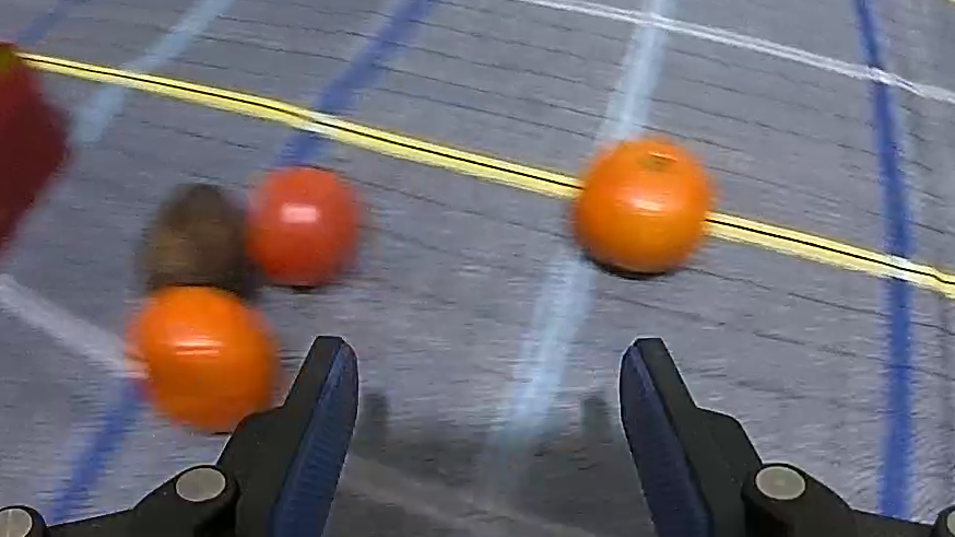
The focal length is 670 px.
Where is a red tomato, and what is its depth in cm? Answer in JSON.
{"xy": [303, 224], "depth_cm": 18.0}
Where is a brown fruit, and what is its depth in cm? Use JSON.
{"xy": [197, 249], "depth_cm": 17.0}
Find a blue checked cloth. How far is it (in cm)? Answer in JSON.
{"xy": [820, 96], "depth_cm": 24.8}
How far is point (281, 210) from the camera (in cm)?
18.0
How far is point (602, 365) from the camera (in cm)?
17.4
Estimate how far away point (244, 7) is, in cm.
30.3
